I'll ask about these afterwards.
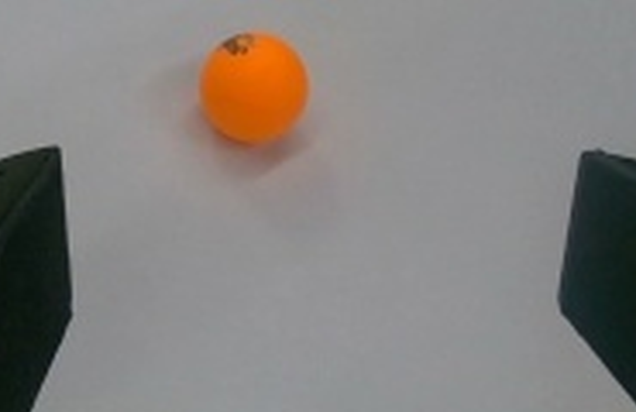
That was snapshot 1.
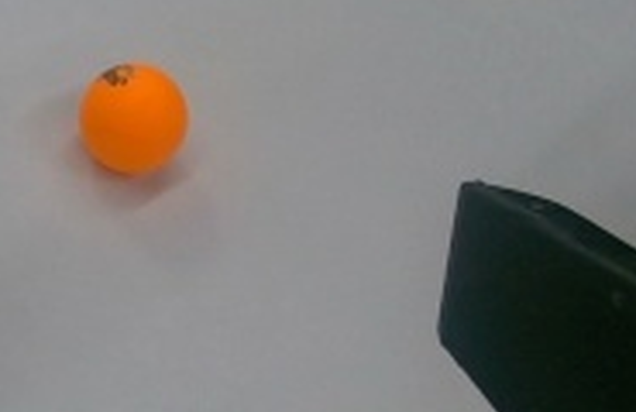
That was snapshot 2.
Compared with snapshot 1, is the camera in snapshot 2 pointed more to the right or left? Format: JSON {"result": "right"}
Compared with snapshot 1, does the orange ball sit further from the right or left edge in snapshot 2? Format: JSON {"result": "right"}
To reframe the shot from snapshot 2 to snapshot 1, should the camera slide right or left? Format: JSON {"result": "left"}
